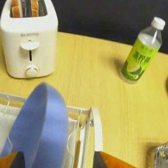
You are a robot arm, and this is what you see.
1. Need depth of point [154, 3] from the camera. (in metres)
0.564 m
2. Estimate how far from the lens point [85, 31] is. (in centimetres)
66.6 cm
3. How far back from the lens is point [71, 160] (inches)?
11.9 in
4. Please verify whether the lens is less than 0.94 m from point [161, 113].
Yes
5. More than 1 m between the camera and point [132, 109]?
No
